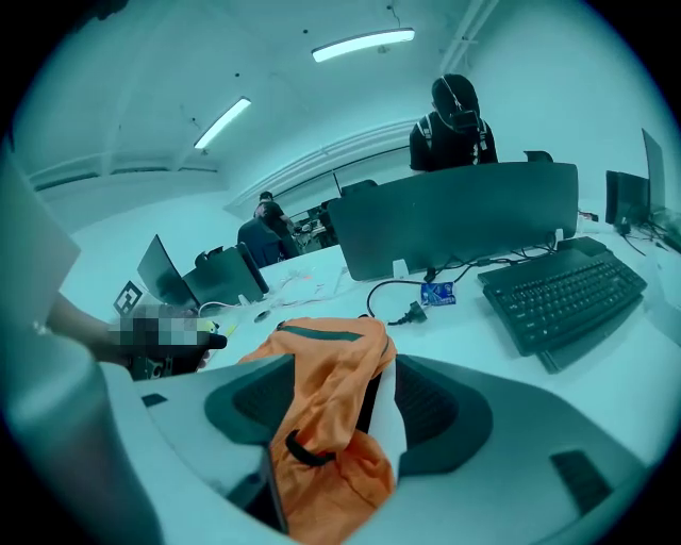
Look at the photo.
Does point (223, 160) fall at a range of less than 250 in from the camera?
yes

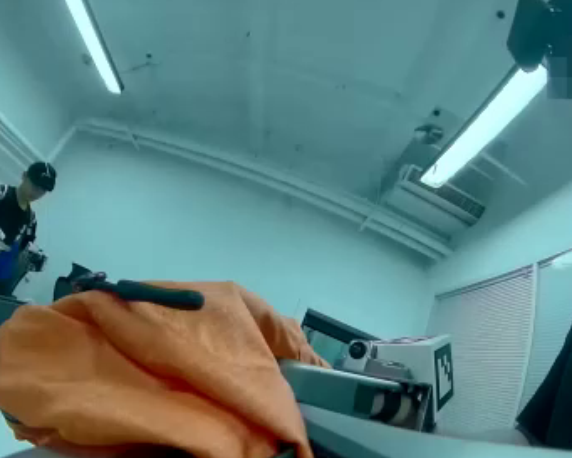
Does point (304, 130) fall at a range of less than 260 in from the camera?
yes

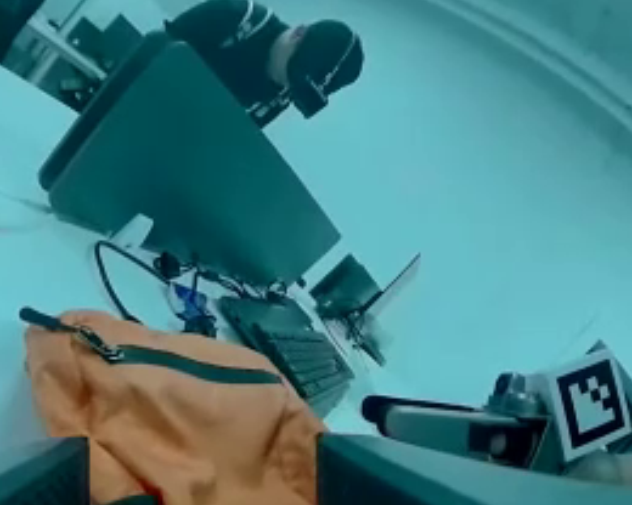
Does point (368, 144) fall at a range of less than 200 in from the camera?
yes

